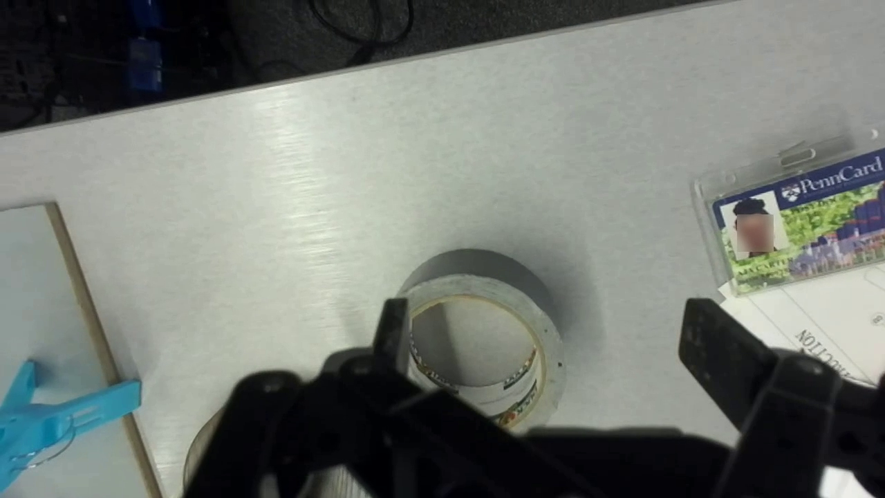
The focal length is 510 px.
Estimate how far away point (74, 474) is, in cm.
37.0
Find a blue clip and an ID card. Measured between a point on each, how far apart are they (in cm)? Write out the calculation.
Blue clip: pixel (38, 426), depth ≈ 29.0 cm
ID card: pixel (800, 225), depth ≈ 25.0 cm
Offset across the image ≈ 42.2 cm
Depth offset = 29.0 − 25.0 = 4.0 cm
Distance = √(offset across the image² + depth offset²) = √(42.2² + 4.0²) = 42.4 cm
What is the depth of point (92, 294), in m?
0.33
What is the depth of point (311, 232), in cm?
30.0
